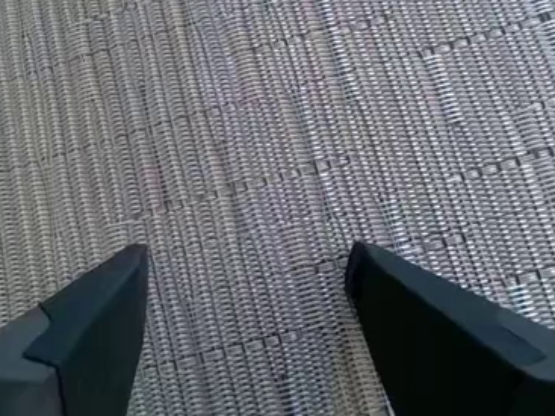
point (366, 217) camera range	5 in
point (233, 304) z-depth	5 in
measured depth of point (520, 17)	5 in
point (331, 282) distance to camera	5 in
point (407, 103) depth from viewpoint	5 in
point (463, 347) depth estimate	3 in
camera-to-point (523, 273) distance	5 in
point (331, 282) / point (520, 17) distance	3 in
